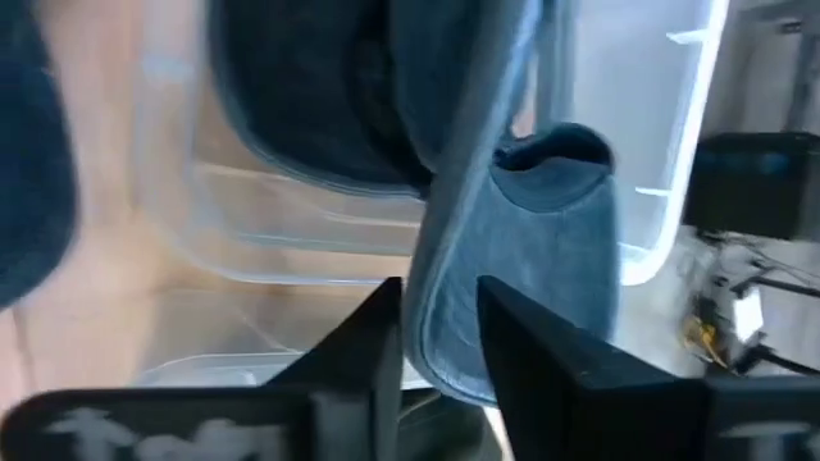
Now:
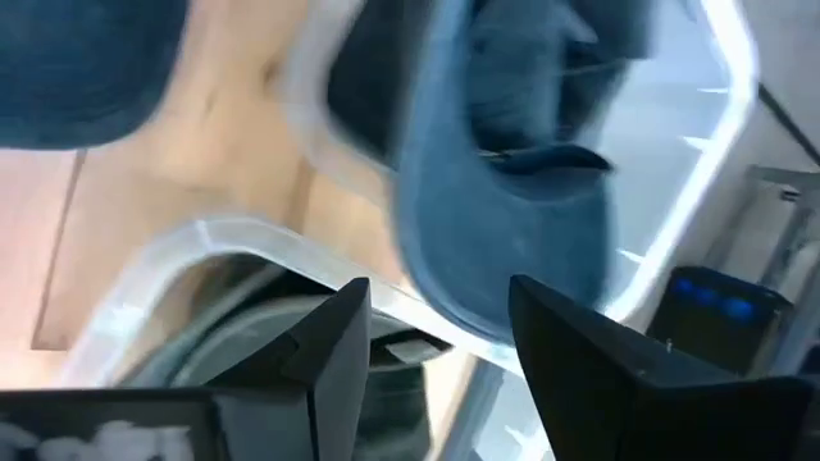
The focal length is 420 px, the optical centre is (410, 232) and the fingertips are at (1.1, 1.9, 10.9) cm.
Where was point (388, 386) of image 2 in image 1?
[435, 409]
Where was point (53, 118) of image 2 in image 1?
out of view
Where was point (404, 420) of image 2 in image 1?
[463, 436]
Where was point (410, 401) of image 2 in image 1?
[465, 415]
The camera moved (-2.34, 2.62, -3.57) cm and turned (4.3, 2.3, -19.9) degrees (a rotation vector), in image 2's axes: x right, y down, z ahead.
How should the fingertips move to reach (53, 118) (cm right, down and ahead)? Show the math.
Same point in image 1: out of view, so can't triangulate
Depth ≈ 21.0 cm
Right of the camera ≈ -18.1 cm
Down from the camera ≈ -5.8 cm
From the fingertips = (right, down, depth) - fingertips = (-18.1, -5.8, 21.0) - (1.1, 1.9, 10.9) = (-19.2, -7.7, 10.1) cm
Between the fingers? no
